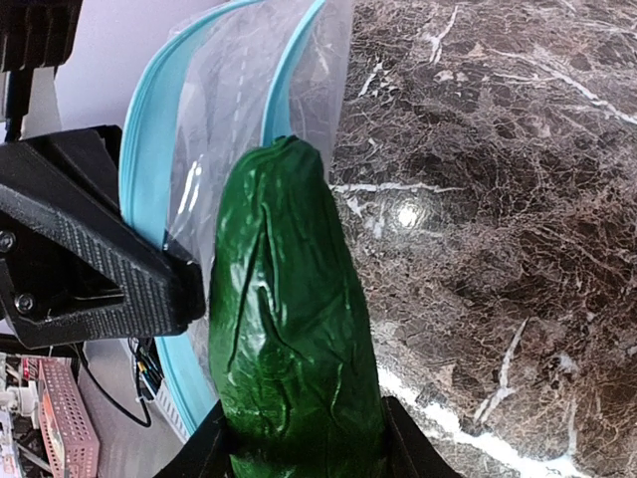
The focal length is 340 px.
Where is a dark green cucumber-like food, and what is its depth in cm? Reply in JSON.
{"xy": [293, 360], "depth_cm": 6.5}
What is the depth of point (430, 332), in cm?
21.1
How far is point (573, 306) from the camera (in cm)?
15.7
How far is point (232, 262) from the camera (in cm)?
6.7
